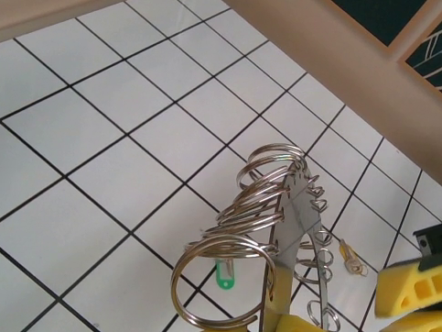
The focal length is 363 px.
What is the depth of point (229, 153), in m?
0.532
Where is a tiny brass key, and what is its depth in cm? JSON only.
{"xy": [351, 258], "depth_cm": 52.7}
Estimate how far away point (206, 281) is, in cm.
42.2
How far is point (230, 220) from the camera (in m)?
0.103
